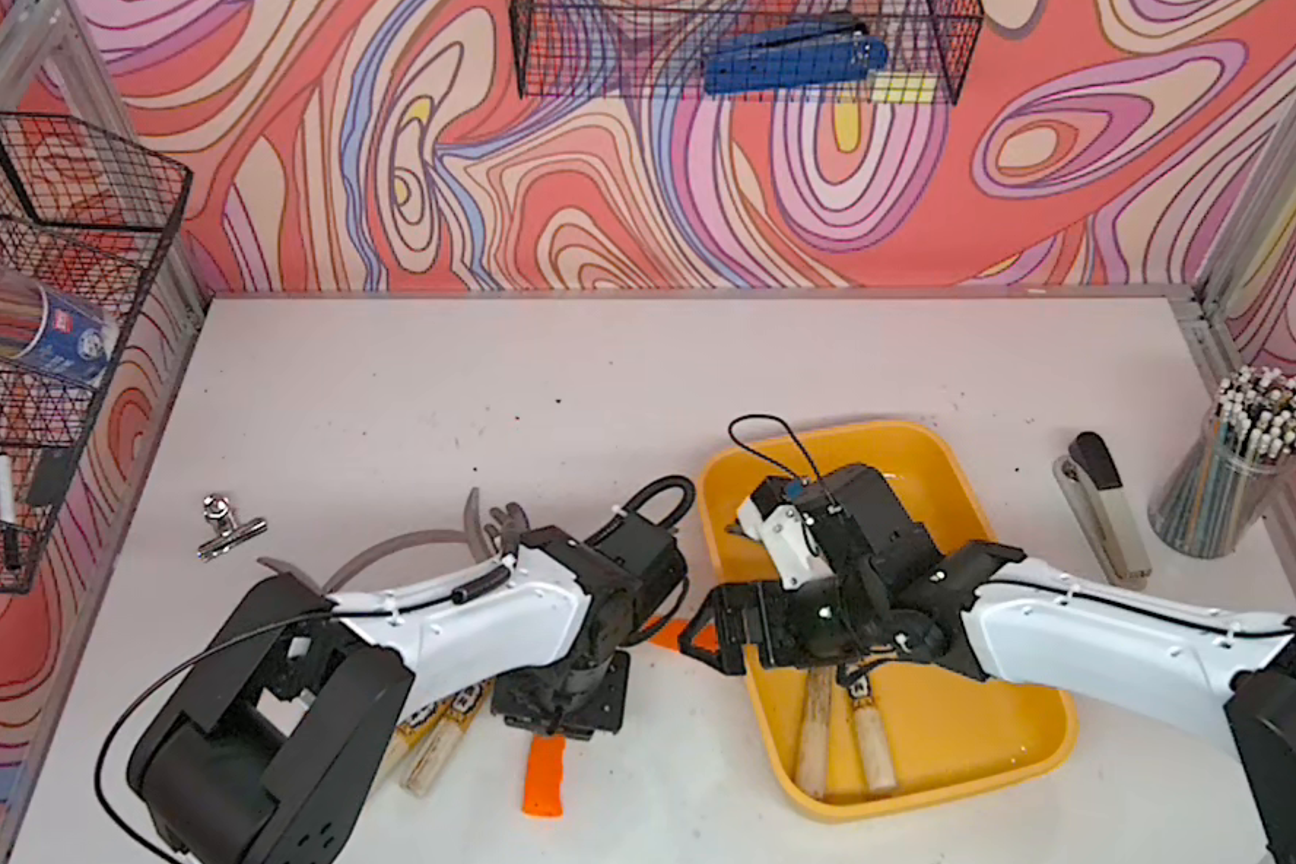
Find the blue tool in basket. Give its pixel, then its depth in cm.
(847, 47), 88.1 cm
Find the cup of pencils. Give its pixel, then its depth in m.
(1261, 421), 0.883 m
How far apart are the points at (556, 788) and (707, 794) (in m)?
0.12
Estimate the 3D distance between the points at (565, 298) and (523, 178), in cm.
17.1
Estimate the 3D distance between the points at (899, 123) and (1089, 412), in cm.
36.4
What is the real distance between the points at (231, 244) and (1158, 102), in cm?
100.8
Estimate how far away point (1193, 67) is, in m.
1.05
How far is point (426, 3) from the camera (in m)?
1.00
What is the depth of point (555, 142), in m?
1.12
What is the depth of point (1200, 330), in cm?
122.9
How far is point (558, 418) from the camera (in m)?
1.12
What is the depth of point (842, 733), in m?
0.89
